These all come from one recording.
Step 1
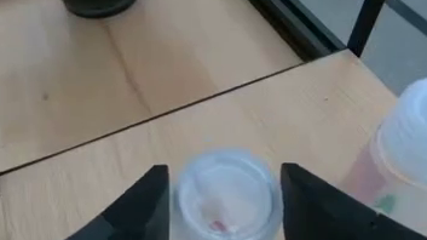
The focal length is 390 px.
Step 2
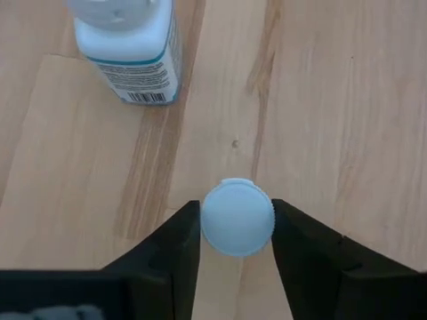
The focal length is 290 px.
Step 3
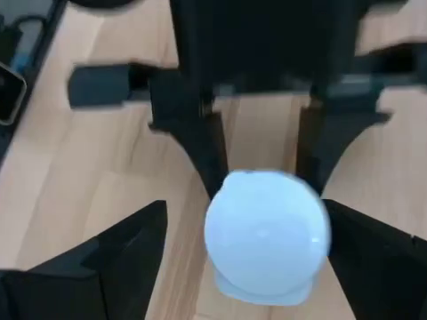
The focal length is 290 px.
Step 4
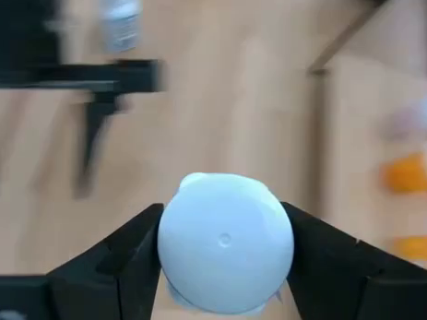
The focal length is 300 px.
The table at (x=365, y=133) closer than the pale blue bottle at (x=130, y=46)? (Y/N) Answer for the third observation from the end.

N.

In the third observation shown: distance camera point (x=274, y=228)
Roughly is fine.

85 millimetres.

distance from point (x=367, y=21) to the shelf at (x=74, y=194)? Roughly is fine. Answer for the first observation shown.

171 millimetres.

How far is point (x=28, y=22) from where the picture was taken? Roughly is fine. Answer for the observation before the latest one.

265 millimetres.

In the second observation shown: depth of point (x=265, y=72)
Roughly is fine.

174 millimetres.

